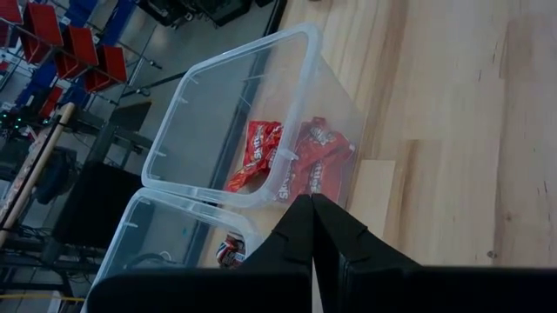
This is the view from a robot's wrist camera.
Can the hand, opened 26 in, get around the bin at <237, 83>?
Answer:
Yep.
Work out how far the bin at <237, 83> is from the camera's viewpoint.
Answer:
The depth is 44.3 cm.
